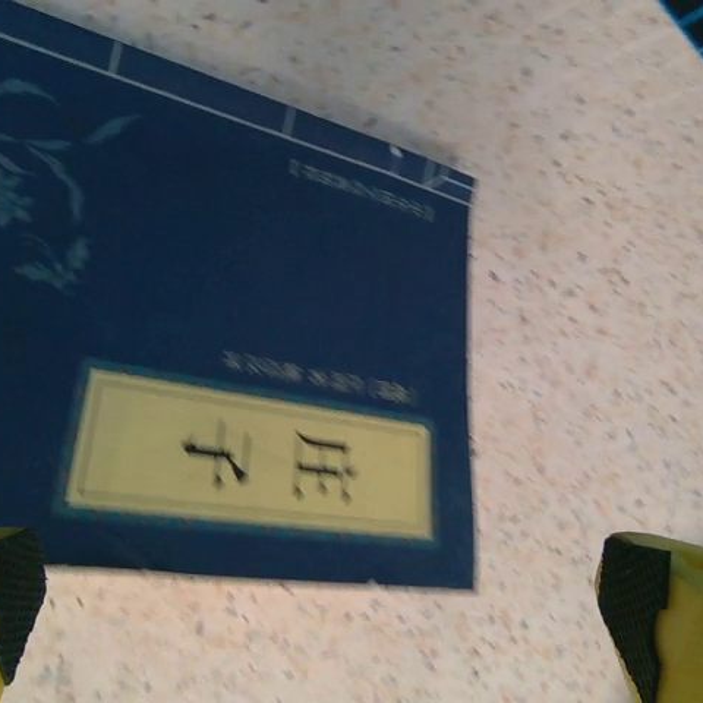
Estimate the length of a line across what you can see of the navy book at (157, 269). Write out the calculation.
Physical size ≈ 12.9 cm
Endpoints: (157, 57), (157, 570)
Apparent size = 570 - 57 = 513 px
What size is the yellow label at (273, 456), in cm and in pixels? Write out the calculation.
Physical size ≈ 9.2 cm
Endpoints: (76, 437), (431, 472)
Apparent size = √((431 - 76)² + (472 - 437)²) = 357 px
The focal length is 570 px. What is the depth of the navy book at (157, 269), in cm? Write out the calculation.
Depth = focal length · physical size / apparent size = 570 · 12.9 / 513 = 14.3 cm
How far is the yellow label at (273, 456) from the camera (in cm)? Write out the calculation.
Depth = focal length · physical size / apparent size = 570 · 9.2 / 357 = 14.7 cm
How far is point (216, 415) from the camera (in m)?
0.14
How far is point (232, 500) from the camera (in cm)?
13.3
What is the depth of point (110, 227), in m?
0.14
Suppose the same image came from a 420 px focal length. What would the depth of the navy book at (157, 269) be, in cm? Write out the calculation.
Depth = focal length · physical size / apparent size = 420 · 12.9 / 513 = 10.6 cm
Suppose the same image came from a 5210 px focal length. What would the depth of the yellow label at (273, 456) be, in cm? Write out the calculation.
Depth = focal length · physical size / apparent size = 5210 · 9.2 / 357 = 134.3 cm
